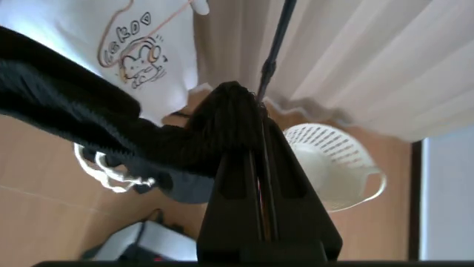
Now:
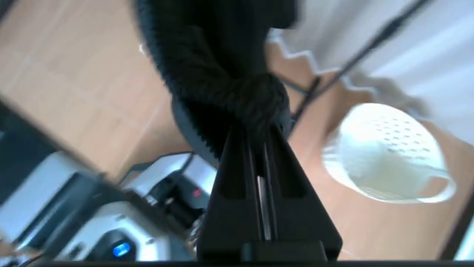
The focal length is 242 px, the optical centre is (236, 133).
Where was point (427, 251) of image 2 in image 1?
[397, 244]
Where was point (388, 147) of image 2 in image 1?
[330, 158]
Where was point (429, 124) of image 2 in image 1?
[356, 128]
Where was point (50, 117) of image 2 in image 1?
out of view
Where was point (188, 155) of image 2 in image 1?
[139, 224]
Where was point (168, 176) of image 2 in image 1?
[124, 252]
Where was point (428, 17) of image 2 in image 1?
[310, 47]
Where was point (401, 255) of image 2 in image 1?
[377, 256]
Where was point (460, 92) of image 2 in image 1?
[363, 97]
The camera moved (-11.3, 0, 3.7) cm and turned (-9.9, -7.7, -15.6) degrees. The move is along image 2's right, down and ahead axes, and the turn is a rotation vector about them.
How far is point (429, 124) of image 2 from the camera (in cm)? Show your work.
In image 1: (356, 128)
Lens distortion: small
Corrected for the turn = (356, 128) rotated by (9.9, 7.7, 15.6) degrees = (403, 124)
Shift in x = 403 - 429 = -26 px
Pixels from centre = 403 - 236 = 167 px
Depth = (focal length * move right - pixels from centre * move ahead) / shift = (242 * (-11.3) - 167 * 3.7) / (-26) = (-2734.6 - 617.9) / (-26) = -3352.5 / (-26) = 128.9 cm
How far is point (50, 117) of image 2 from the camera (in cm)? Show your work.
In image 1: out of view, so can't triangulate
Depth by eye ~ 130.2 cm
